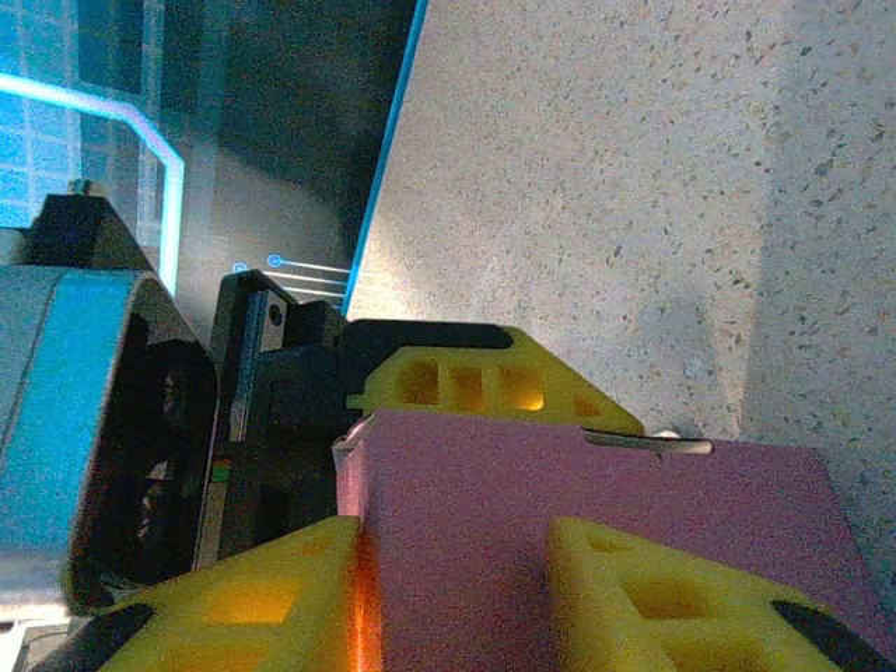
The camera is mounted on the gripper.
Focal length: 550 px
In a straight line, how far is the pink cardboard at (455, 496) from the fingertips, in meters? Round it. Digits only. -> 0.01
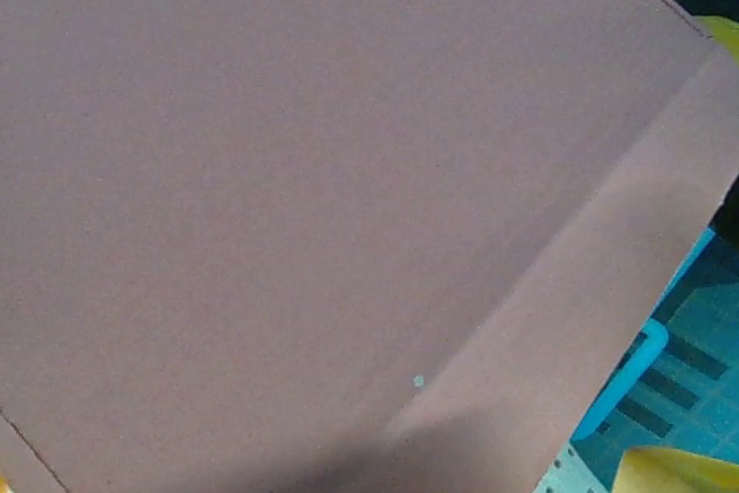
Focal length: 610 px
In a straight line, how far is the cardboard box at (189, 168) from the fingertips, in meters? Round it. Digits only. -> 0.06
